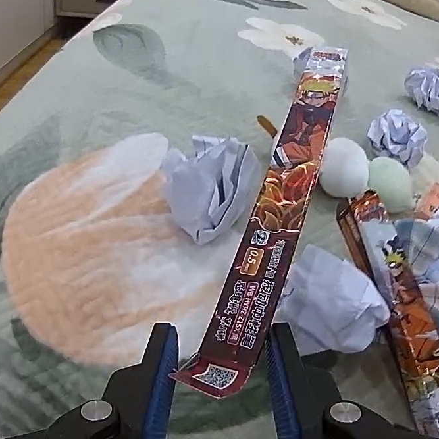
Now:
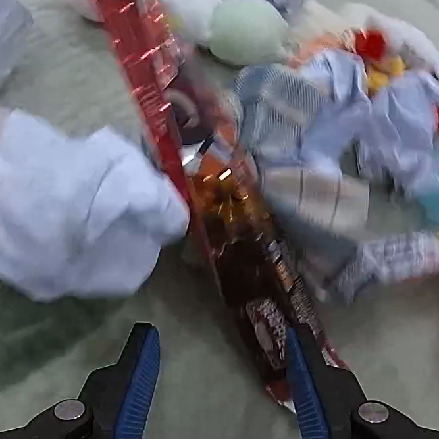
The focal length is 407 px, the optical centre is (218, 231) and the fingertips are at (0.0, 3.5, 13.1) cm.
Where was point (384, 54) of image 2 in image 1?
out of view
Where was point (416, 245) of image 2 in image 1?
out of view
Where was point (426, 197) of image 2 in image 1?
out of view
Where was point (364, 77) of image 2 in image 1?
out of view
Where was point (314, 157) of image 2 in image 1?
[436, 275]
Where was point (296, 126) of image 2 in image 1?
[430, 257]
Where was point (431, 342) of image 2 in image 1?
out of view
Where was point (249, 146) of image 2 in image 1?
[406, 270]
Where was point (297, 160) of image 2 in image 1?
[428, 277]
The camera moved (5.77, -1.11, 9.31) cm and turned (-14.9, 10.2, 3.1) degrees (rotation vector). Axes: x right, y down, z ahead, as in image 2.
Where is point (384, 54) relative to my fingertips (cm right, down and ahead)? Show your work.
Same point in image 1: out of view, so can't triangulate
Estimated depth ≈ 19.1 cm
Right of the camera ≈ 8.9 cm
Down from the camera ≈ -9.5 cm
From the fingertips = (right, down, depth) - fingertips = (8.9, -9.5, 19.1) - (0.0, 3.5, 13.1) = (8.9, -13.0, 6.0) cm
Between the fingers? no
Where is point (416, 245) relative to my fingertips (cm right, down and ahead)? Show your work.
Same point in image 1: out of view, so can't triangulate
Estimated depth ≈ 14.8 cm
Right of the camera ≈ 7.9 cm
Down from the camera ≈ 0.6 cm
From the fingertips = (right, down, depth) - fingertips = (7.9, 0.6, 14.8) - (0.0, 3.5, 13.1) = (7.9, -2.9, 1.7) cm
Between the fingers? no
